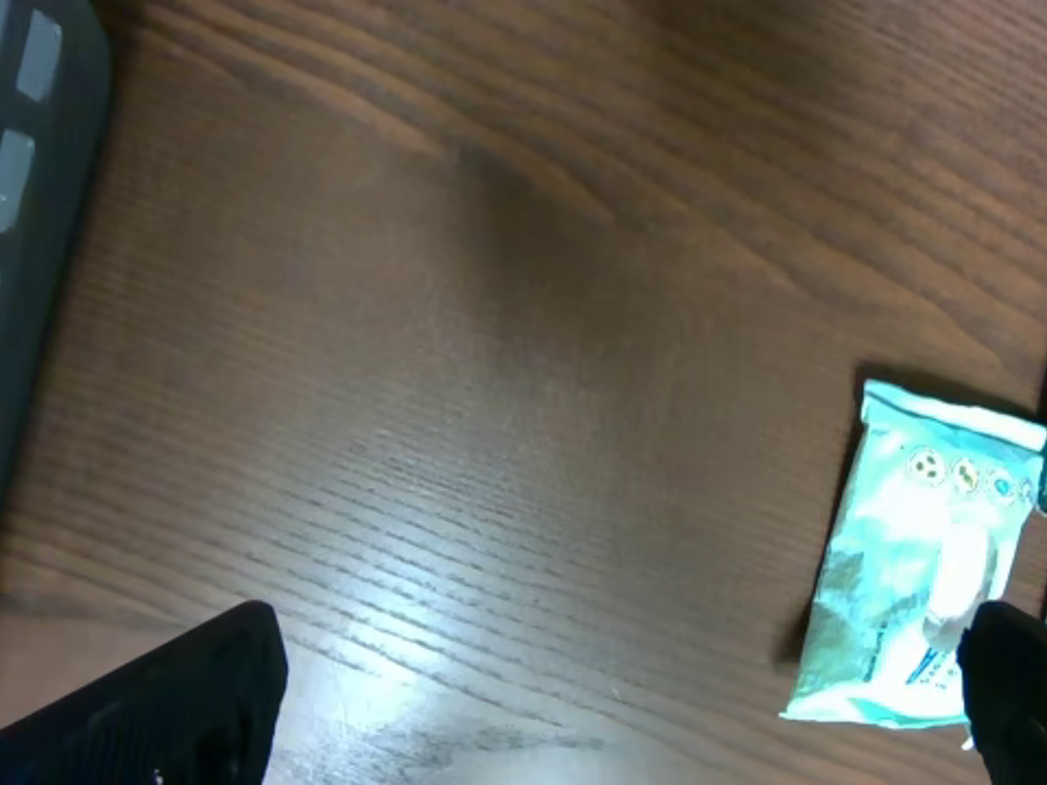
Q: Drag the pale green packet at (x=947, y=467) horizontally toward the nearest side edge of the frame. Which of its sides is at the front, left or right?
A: right
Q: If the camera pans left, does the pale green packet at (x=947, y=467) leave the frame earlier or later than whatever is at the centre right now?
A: earlier
